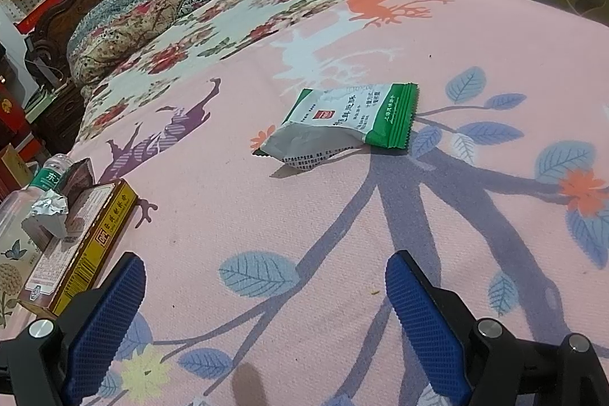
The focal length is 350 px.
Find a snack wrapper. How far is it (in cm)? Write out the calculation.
Location: (345, 122)
Opposite edges: (274, 131), (413, 121)
Size in the image = sqrt((413 - 274)^2 + (131 - 121)^2) = 139 px
Actual size: about 8.3 cm
Distance = focal length * actual size / size in the image = 350 * 8.3 / 139 = 20.9 cm
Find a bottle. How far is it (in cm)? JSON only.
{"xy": [4, 253], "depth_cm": 22.3}
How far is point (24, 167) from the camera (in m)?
1.49
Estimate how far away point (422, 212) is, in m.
0.15
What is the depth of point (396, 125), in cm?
19.2
